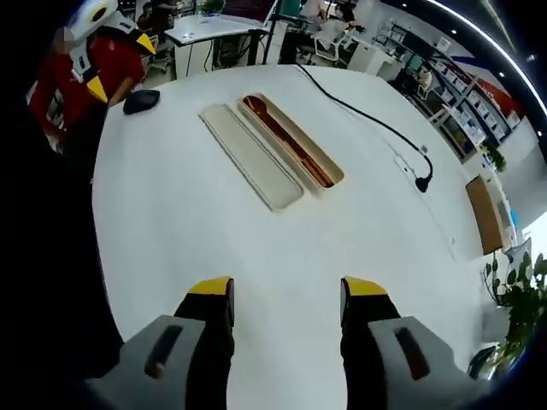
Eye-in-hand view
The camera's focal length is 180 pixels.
I want to know how far point (258, 131) is from the camera. Reply in plain English.
Looking through the camera, point (258, 131) is about 288 millimetres away.

Depth estimate for point (158, 131), please. Reply in plain English.
Measured from the camera, point (158, 131) is 249 millimetres away.

what is distance of point (254, 113) to the camera
Reply in plain English.
The camera depth at point (254, 113) is 285 millimetres.

Quick check: how far is point (254, 113) from point (258, 131)? Reply in plain English.
Measured in 3D, the distance from point (254, 113) to point (258, 131) is 35 millimetres.

